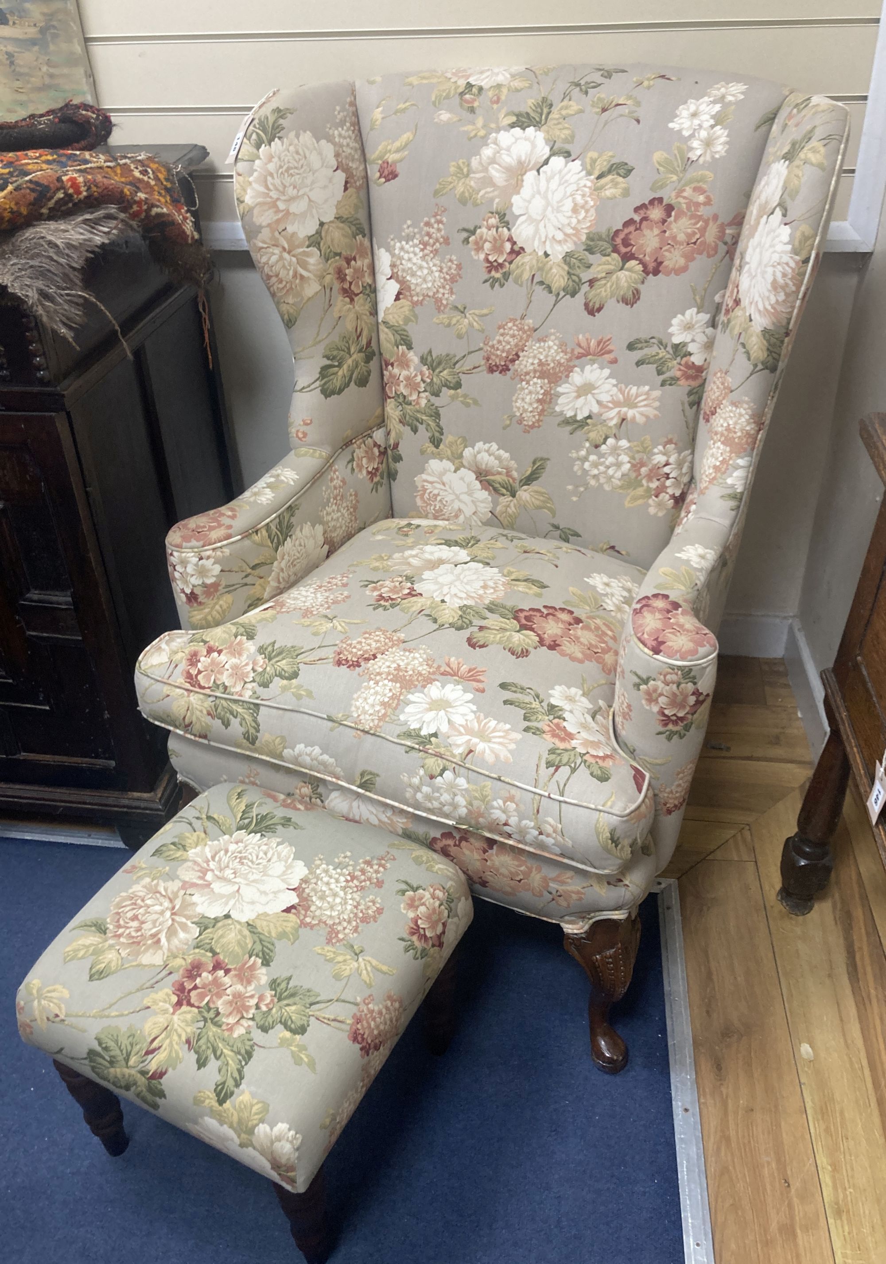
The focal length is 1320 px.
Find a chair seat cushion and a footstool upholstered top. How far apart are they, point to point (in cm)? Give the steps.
Chair seat cushion: pixel (433, 683), depth ≈ 145.3 cm
Footstool upholstered top: pixel (249, 975), depth ≈ 128.6 cm
Offset in the image plane ≈ 33.0 cm
Depth offset = 145.3 − 128.6 = 16.7 cm
Straight-line distance = √(offset in the image plane² + depth offset²) = √(33.0² + 16.7²) = 37.0 cm
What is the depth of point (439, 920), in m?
1.377
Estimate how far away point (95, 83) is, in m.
1.827
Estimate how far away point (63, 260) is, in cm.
143.7
